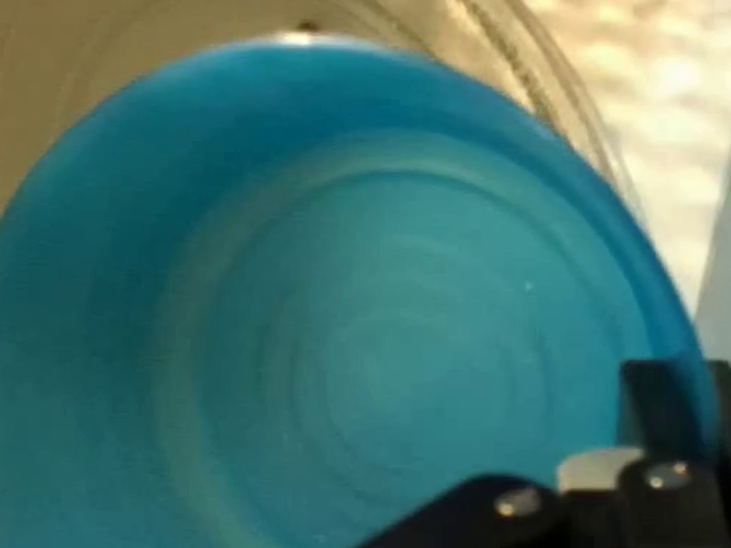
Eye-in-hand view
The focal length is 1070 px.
Estimate the true distance between pixel (x=635, y=492) and the round turntable seen at (x=484, y=9). Tell me briefly. Answer: approx 13.8cm
Need depth of the round turntable seen at (x=484, y=9) from the camera. Tell me briefly. Answer: The camera is 23.1cm from the round turntable seen at (x=484, y=9).
Give me the direct distance from pixel (x=616, y=101) to pixel (x=224, y=487). Tell me briefly. Answer: About 10.8cm, straight-line.
